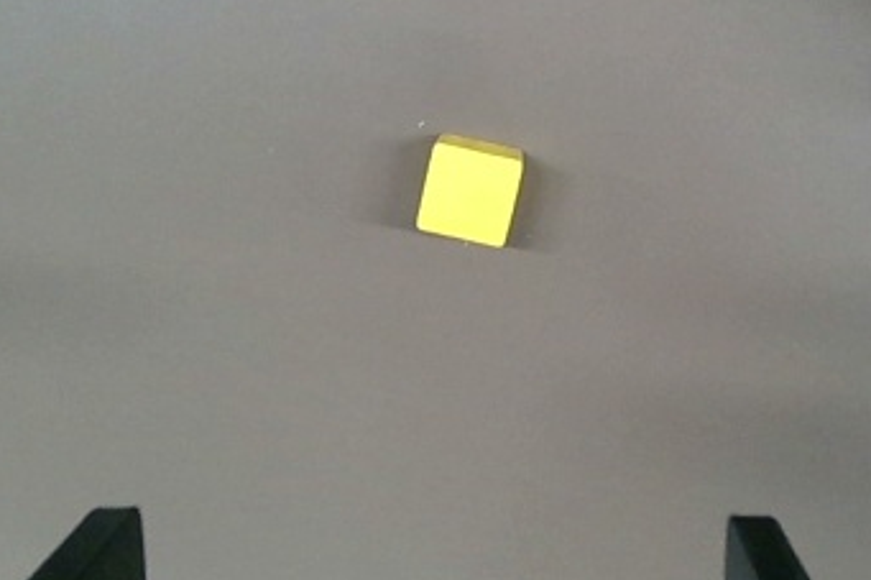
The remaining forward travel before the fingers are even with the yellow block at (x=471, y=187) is 15 inches.
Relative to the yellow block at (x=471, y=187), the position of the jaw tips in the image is lower.
